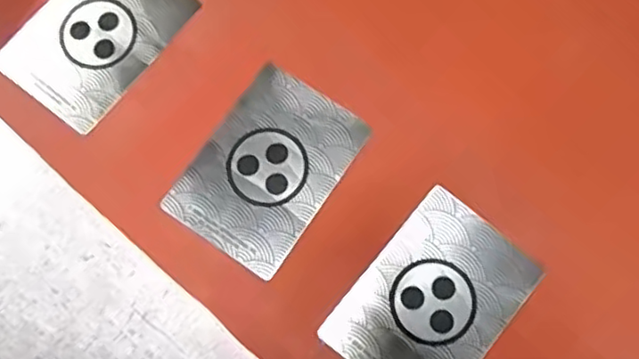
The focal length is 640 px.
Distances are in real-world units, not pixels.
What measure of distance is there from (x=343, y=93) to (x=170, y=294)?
0.126 metres

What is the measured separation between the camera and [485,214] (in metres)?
0.291

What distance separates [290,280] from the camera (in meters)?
0.286

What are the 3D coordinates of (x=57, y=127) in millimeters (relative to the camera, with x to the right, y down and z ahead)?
(-126, -25, 310)

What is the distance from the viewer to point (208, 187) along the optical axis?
298 mm

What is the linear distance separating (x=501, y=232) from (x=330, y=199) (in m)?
0.079

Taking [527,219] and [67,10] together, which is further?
[67,10]

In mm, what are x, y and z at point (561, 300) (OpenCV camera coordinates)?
(106, 53, 277)

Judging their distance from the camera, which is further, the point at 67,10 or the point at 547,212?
the point at 67,10

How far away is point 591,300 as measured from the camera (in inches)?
10.80

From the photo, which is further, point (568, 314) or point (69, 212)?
point (69, 212)

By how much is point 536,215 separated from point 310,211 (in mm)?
102

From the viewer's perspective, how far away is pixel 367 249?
28.9 centimetres

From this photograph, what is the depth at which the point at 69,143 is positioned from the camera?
0.309 metres

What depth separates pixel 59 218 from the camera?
30.4 cm

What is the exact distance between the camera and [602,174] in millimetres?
285

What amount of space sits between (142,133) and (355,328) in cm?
13.6

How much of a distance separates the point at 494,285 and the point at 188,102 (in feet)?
0.546

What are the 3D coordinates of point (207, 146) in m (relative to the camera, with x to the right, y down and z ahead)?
(-0.053, -0.015, 0.303)

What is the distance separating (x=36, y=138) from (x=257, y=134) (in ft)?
0.353

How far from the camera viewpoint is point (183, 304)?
29.4 centimetres
